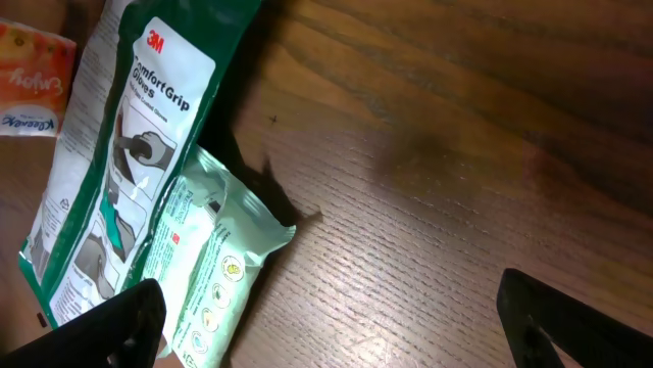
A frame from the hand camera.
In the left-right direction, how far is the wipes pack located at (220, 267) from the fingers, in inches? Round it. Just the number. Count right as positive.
-2
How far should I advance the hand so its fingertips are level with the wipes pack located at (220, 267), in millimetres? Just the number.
55
